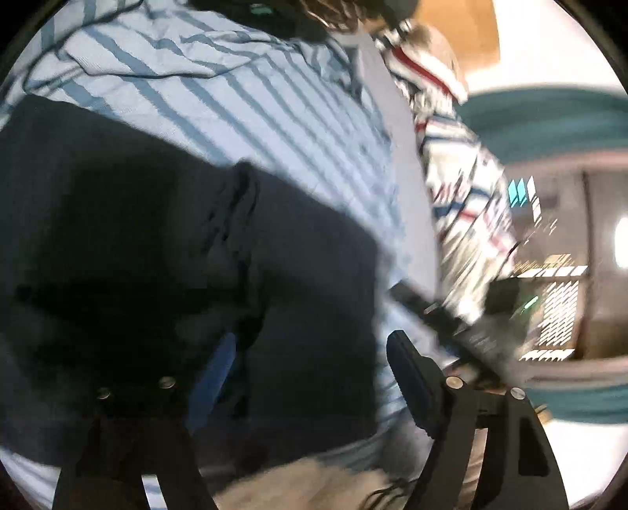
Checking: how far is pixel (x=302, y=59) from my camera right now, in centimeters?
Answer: 27.6 centimeters
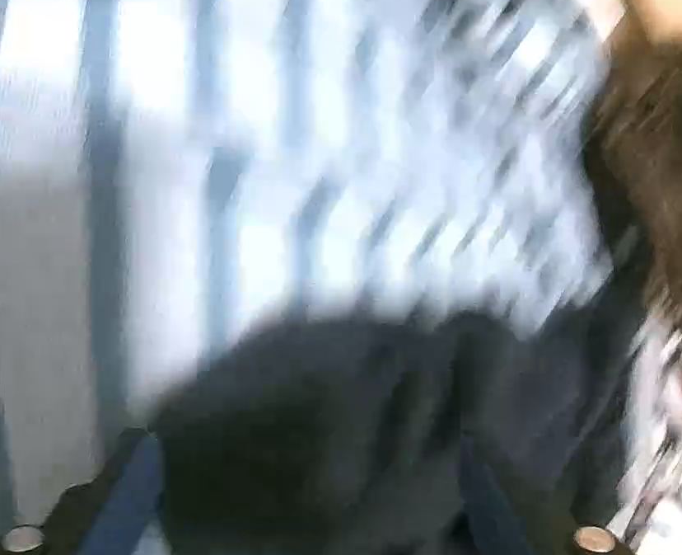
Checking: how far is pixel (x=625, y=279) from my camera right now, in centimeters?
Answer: 41.9 centimeters
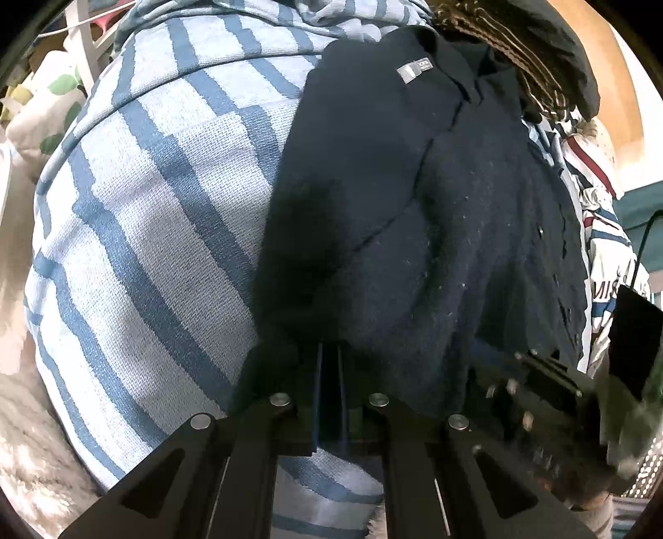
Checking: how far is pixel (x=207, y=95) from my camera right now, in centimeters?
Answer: 12.6 centimeters
